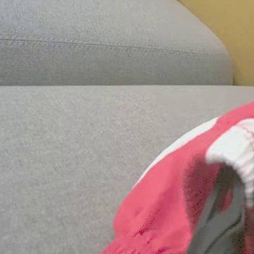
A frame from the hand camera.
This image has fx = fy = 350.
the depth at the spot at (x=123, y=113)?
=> Around 333 mm.
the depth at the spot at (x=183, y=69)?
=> Around 634 mm.
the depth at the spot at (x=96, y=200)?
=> Around 232 mm.
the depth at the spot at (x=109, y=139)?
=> Around 291 mm.
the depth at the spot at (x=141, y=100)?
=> Around 365 mm.
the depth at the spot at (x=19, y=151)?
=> Around 262 mm.
